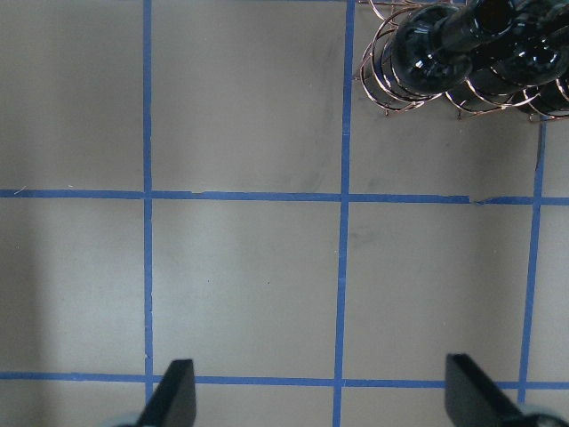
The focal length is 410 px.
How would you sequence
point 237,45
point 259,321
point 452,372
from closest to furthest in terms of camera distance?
point 452,372 < point 237,45 < point 259,321

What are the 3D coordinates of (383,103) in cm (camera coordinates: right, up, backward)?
(10.8, 12.4, -47.4)

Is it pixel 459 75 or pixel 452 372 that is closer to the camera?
pixel 452 372

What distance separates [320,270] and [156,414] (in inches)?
16.33

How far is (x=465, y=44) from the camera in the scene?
0.902 ft

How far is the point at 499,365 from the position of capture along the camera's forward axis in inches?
20.74

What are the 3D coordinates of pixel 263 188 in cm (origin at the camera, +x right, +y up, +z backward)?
(-3.2, 2.8, -50.8)

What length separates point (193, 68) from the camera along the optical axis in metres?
0.495

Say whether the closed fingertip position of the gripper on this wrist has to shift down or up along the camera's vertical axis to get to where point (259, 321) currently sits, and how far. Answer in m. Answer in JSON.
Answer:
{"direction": "down", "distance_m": 0.081}

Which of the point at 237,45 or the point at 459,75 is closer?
the point at 459,75

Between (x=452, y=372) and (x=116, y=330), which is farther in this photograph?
(x=116, y=330)

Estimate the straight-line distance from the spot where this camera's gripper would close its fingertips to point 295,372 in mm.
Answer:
399

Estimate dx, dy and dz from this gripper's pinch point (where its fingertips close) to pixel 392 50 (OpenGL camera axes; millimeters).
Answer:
(76, 195, -187)

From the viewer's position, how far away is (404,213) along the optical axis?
0.510 metres

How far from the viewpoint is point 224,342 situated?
527mm

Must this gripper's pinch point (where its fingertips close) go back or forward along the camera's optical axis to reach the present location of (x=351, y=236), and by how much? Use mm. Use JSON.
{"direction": "forward", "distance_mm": 353}

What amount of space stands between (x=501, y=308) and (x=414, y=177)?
0.201 m

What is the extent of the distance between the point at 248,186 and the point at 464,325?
32.5cm

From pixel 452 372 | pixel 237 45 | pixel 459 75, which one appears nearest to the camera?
pixel 452 372

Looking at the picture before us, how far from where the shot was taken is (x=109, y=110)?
1.644ft

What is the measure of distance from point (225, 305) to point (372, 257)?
196 mm

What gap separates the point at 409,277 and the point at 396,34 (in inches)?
11.63

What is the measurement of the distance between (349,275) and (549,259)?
251 mm

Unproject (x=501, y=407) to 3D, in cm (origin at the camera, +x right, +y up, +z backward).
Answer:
(5.7, -5.3, -11.0)

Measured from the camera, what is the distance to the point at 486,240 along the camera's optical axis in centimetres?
51.2

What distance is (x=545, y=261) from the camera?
1.685 feet

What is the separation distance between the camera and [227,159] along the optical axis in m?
0.505
